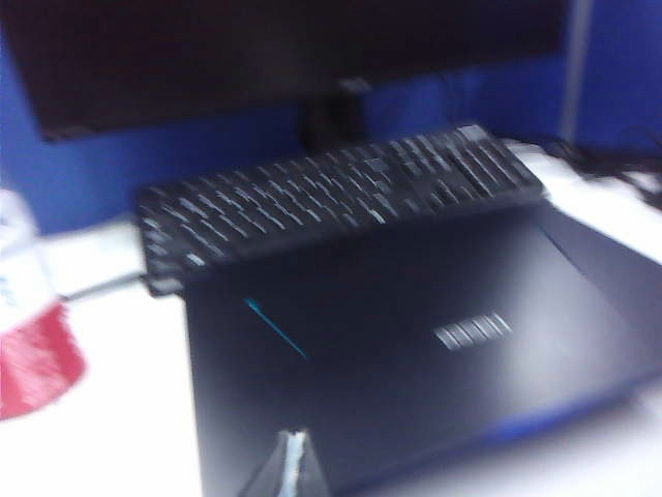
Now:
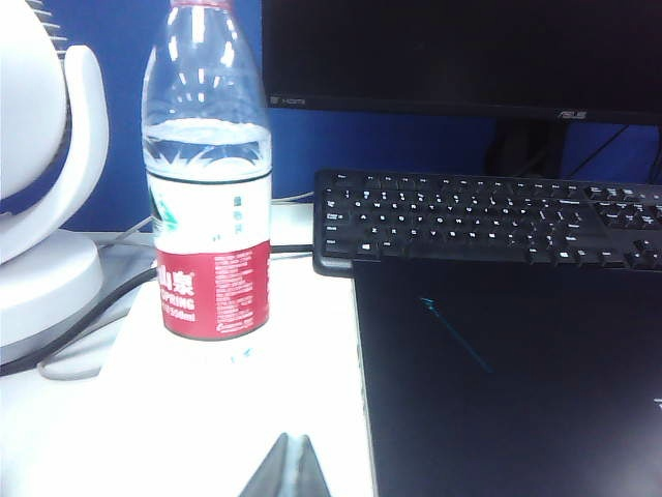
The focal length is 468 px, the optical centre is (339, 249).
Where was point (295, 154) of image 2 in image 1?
[106, 177]
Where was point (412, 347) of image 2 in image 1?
[234, 350]
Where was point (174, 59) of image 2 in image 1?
out of view
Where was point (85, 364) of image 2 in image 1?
out of view
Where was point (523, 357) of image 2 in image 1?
[332, 326]
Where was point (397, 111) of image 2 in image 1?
[187, 117]
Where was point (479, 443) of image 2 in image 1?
[292, 420]
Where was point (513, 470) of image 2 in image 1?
[319, 434]
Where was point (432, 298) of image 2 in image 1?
[254, 294]
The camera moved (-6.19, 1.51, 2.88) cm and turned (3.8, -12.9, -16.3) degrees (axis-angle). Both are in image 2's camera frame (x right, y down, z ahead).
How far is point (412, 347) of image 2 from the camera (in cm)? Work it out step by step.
Match in image 1: (234, 350)
Lens distortion: small
With the camera's turn undone = (234, 350) rotated by (-3.8, 12.9, 16.3) degrees = (311, 361)
Disparity in x = 311 − 412 = -101 px
Pixels from centre = 311 − 339 = -28 px
Depth = (focal length × move right − pixels from centre × move ahead) / disparity = (468 × (-6.19) − (-28) × 2.88) / (-101) = (-2896.92 − (-80.64)) / (-101) = -2816.28 / (-101) = 27.9 cm
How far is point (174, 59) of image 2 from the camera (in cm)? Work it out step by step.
Match in image 1: out of view, so can't triangulate
Estimated depth ≈ 21.6 cm
